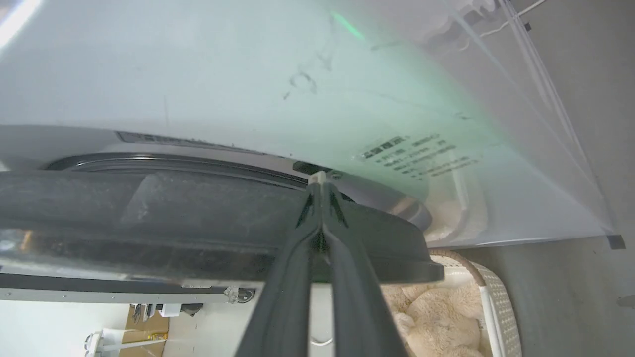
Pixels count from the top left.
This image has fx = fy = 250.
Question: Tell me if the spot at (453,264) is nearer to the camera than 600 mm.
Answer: yes

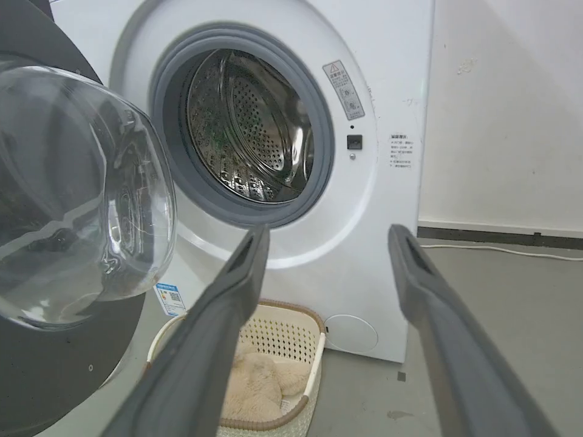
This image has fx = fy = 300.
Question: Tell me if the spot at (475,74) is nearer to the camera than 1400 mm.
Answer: yes

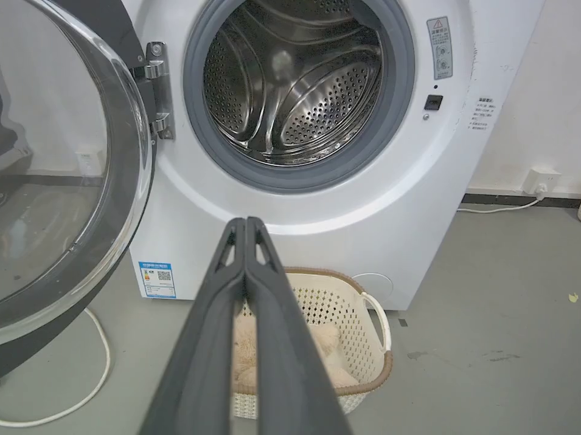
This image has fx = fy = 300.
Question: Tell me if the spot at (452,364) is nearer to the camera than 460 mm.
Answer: no

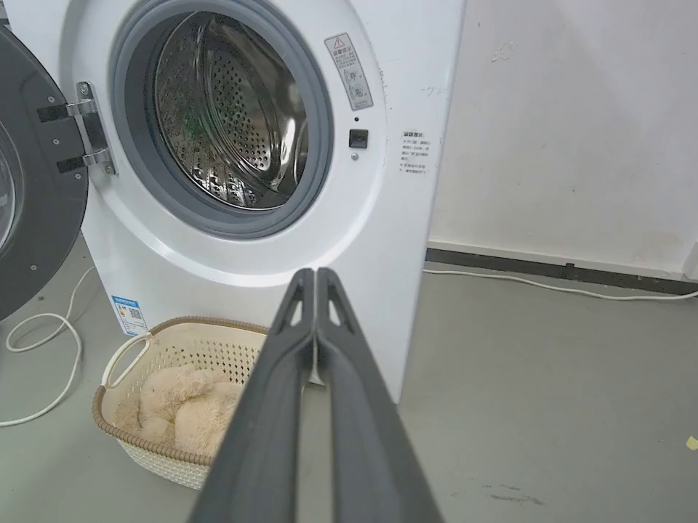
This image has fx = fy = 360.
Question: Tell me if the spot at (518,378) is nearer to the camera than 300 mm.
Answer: no

